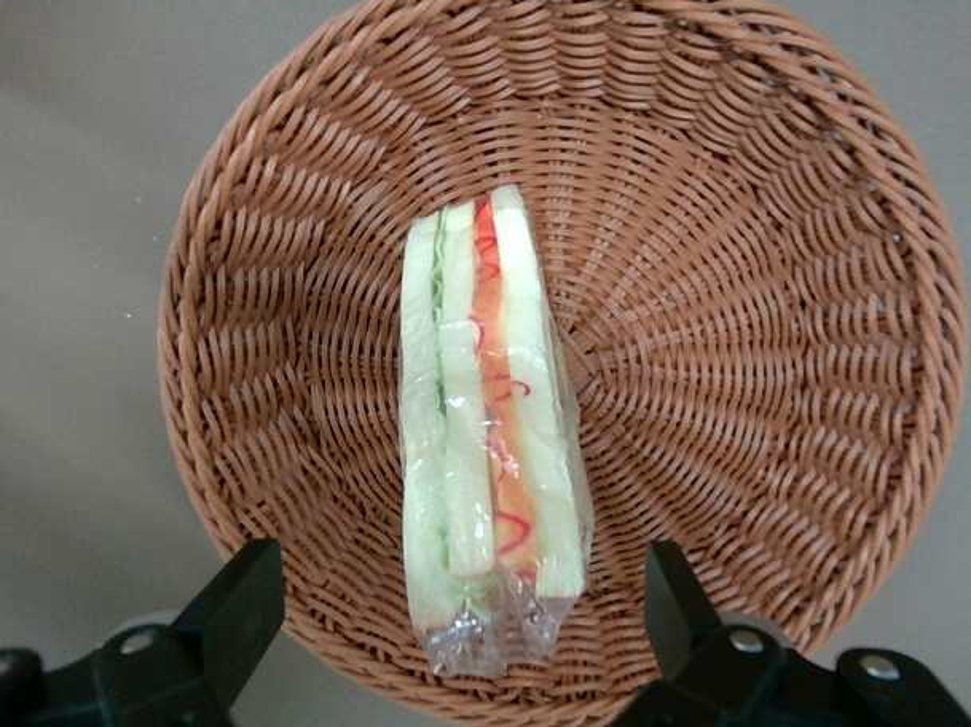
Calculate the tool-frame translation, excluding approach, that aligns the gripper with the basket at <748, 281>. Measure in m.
right: 0.110 m and up: 0.066 m

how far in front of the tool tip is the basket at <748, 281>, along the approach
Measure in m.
0.105 m

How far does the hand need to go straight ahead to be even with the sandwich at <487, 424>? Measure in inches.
1.0 in

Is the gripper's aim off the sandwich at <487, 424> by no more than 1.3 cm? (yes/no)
no

